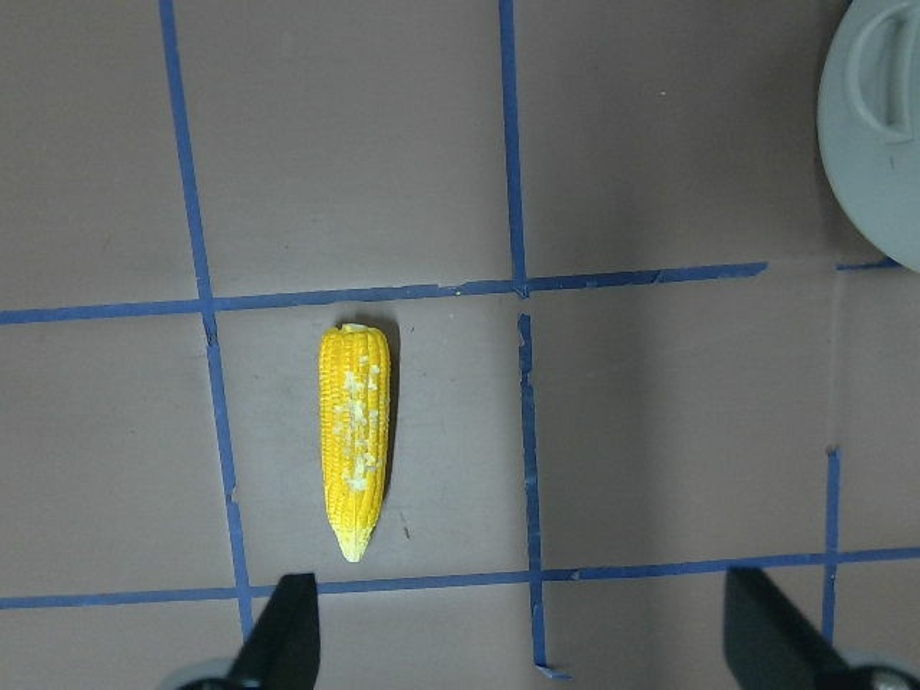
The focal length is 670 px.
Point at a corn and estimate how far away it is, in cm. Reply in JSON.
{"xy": [352, 351], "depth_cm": 46.8}
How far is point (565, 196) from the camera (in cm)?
49.0
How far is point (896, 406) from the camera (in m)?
0.517
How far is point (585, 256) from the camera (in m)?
0.498
